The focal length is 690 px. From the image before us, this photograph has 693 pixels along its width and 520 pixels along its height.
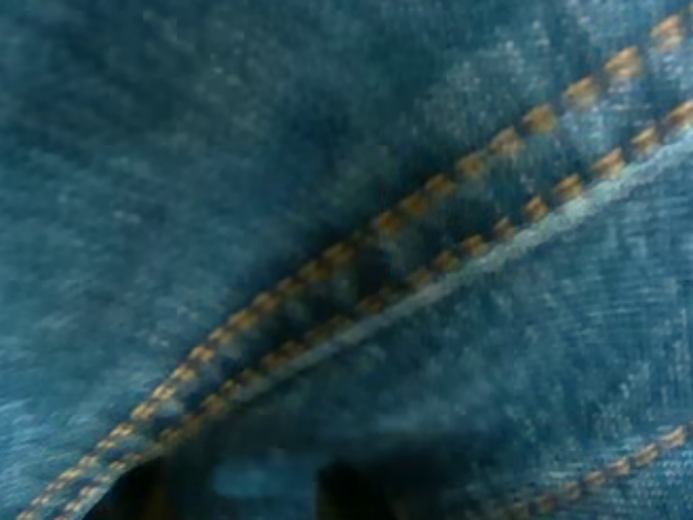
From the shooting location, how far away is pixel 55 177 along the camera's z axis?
6.8cm

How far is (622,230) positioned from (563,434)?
0.03 meters

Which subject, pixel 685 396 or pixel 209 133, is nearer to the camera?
pixel 209 133

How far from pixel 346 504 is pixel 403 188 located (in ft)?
0.12

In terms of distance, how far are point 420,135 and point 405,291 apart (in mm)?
18

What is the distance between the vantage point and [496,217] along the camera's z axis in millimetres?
78

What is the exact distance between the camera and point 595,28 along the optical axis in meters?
0.07

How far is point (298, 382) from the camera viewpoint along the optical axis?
0.08m

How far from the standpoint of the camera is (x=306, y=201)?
77 millimetres

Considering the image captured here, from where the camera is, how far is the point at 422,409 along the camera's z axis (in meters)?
0.09

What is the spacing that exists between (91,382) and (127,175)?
27 mm

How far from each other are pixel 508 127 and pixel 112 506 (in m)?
0.06

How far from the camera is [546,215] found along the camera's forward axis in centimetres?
7.9

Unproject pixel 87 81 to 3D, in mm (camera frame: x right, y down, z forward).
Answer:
(-25, -17, 63)

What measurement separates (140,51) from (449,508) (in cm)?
7.2

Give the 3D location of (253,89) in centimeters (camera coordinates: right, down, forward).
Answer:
(-0.9, -1.7, 6.8)

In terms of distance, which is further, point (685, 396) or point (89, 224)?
point (685, 396)

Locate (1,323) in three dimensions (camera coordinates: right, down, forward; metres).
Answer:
(-0.039, 0.007, 0.072)

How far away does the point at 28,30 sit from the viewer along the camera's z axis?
0.06 m

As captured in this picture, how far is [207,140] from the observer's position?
7.0 cm
